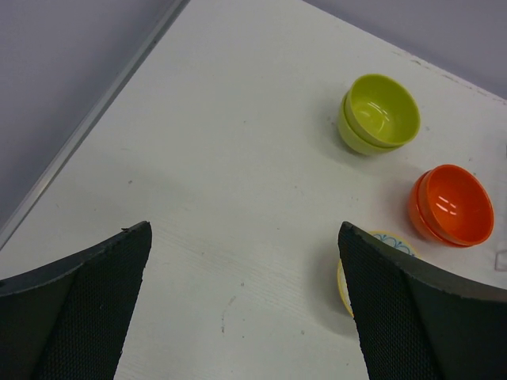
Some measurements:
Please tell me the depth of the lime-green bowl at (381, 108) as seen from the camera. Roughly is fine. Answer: 47 centimetres
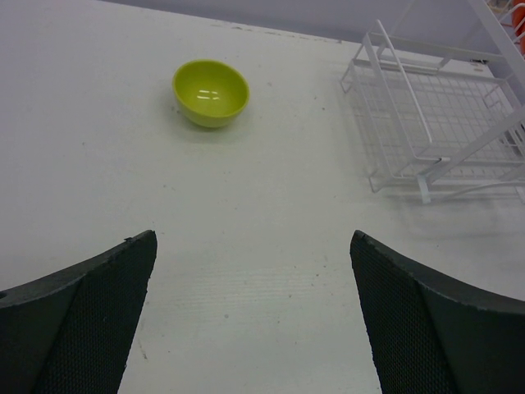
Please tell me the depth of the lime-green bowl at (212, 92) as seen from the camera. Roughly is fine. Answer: 50 centimetres
